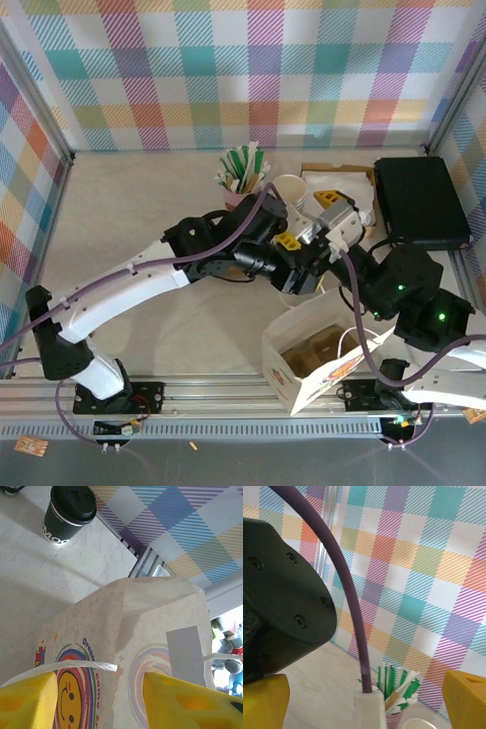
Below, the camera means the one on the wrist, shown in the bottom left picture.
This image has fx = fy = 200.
- Shift needed to aim at the black plastic lid near <73, 500>, excluding any forward motion (metres)?
- Left: 0.042 m, then up: 0.090 m.
- Determine whether the takeout coffee near <68, 514> is positioned to the right of the gripper in the frame. True or false?
- False.
- How much further along its pointing direction must the tool tip go to reach the level of the takeout coffee near <68, 514> (metres)?
- About 0.311 m.
